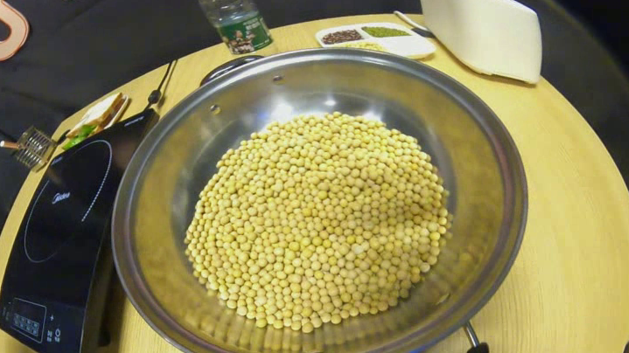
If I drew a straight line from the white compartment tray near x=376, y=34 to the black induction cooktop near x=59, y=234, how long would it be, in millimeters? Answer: 534 millimeters.
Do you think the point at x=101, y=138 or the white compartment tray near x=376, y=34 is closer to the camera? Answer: The point at x=101, y=138.
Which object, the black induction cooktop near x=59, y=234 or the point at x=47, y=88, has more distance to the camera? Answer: The point at x=47, y=88.
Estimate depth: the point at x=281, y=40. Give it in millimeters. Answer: 493 millimeters.
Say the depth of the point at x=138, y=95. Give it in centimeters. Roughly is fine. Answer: 50 centimeters.
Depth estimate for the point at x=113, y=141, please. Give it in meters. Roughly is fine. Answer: 0.29 meters.
